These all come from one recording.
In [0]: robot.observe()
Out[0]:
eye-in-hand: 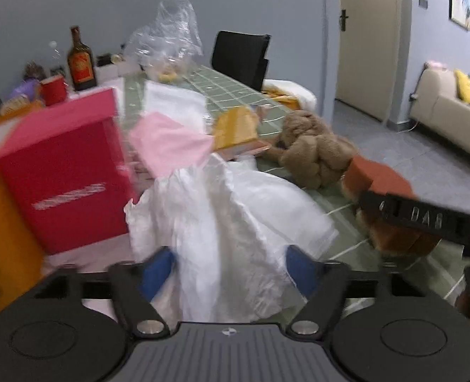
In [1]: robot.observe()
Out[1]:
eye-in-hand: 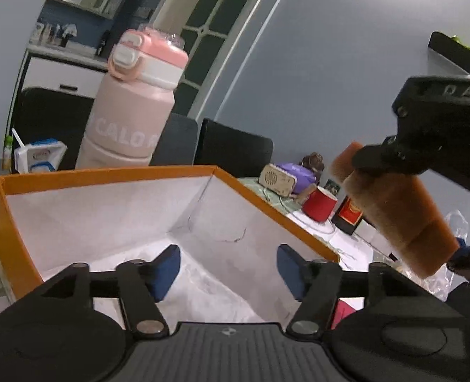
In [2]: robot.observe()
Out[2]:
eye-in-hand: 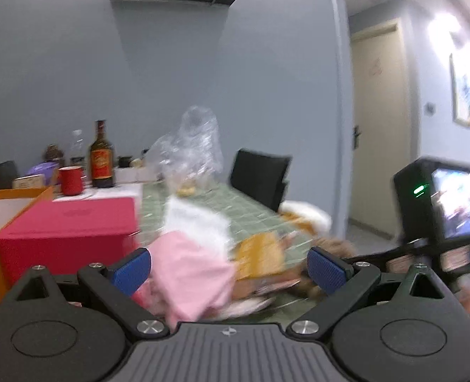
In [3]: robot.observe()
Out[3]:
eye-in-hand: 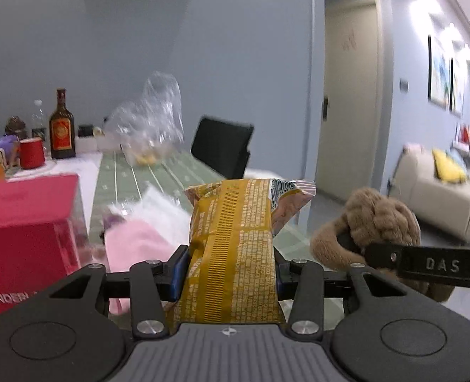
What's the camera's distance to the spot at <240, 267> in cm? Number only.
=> 11
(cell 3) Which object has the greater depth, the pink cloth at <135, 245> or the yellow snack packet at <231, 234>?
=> pink cloth
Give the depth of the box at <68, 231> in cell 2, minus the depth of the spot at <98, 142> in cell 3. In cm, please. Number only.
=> -74
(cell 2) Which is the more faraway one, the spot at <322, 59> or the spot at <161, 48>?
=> spot at <322, 59>
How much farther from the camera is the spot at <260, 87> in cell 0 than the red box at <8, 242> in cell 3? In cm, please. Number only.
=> 62
